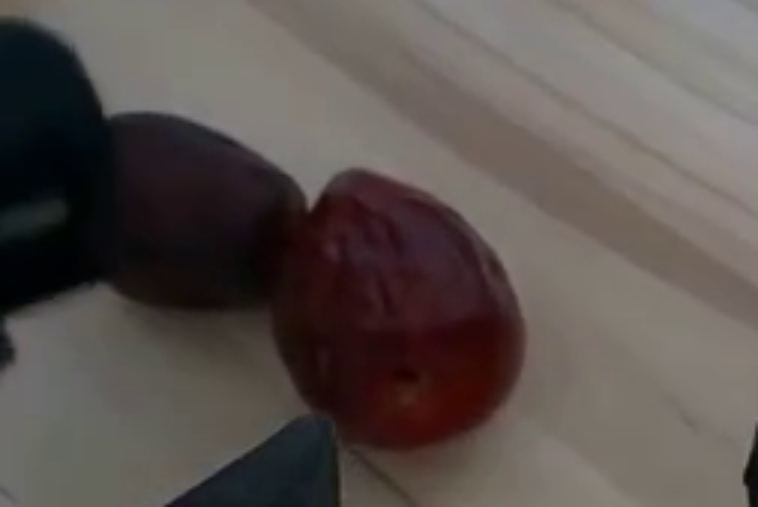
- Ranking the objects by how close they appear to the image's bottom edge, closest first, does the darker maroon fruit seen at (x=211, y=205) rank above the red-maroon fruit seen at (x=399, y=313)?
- no
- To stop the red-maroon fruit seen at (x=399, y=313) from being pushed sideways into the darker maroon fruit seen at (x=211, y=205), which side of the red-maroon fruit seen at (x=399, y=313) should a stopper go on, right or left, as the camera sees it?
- left
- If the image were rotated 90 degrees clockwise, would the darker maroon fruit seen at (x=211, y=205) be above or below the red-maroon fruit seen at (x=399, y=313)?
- above
